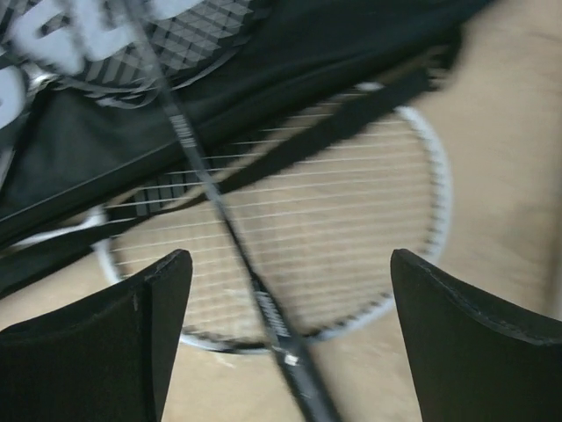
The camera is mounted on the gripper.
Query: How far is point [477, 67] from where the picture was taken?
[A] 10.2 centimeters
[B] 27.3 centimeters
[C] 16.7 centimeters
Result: B
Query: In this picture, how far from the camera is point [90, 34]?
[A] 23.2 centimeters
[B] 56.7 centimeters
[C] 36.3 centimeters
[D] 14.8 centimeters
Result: A
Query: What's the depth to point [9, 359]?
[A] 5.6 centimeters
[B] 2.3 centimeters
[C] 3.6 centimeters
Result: A
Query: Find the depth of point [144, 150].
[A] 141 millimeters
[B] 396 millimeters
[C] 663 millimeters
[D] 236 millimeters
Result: D
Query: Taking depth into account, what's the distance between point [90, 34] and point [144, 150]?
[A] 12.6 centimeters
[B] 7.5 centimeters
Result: B
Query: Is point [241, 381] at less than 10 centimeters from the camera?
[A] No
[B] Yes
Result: A
